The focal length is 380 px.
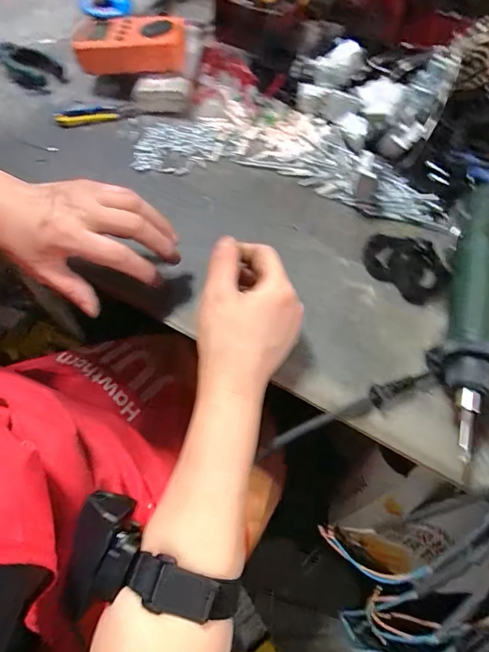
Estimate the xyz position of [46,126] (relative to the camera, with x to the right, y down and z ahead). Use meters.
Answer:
(-0.226, -0.228, 0.434)

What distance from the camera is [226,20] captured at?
0.537 metres

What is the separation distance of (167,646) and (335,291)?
0.940ft

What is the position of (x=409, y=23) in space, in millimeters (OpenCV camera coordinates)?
(225, -414, 520)

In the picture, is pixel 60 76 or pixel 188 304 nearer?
pixel 188 304

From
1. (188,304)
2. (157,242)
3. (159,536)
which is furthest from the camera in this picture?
(188,304)

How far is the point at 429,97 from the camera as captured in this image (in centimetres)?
44.5

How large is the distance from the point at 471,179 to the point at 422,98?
0.402ft

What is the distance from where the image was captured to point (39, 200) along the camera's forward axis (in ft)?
0.941

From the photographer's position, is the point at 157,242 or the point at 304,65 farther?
the point at 304,65

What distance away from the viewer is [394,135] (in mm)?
407

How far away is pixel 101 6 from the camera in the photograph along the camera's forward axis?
1.506 ft

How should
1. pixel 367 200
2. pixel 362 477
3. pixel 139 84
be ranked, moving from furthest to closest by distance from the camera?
pixel 362 477, pixel 139 84, pixel 367 200

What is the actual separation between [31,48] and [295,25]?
1.133 feet

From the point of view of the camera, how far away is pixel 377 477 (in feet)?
1.651

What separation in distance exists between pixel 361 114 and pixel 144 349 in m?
0.404

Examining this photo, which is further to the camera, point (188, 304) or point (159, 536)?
point (188, 304)

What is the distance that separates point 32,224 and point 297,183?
27.2 centimetres

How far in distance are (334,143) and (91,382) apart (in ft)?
1.374

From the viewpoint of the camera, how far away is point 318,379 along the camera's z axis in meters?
0.308

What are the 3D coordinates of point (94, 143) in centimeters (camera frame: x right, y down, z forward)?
(-16.8, -20.5, 42.6)

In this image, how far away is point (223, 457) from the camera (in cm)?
24.5

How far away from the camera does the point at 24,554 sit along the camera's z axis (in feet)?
0.648
